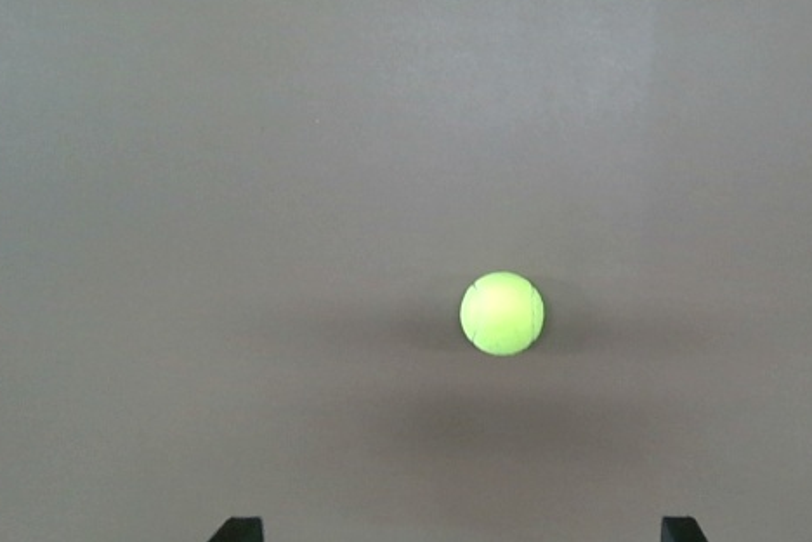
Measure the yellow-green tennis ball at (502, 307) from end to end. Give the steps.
Actual size: about 6.5 cm
Edges: (502, 271), (502, 355)
Size in the image = 355 - 271 = 84 px
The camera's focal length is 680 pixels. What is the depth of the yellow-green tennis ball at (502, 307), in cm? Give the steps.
Depth = focal length * actual size / size in the image = 680 * 6.5 / 84 = 52.6 cm
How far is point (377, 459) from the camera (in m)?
0.593
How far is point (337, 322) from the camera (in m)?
0.575
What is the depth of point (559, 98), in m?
0.541
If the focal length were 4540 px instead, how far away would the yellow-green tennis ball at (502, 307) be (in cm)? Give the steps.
Depth = focal length * actual size / size in the image = 4540 * 6.5 / 84 = 351.3 cm
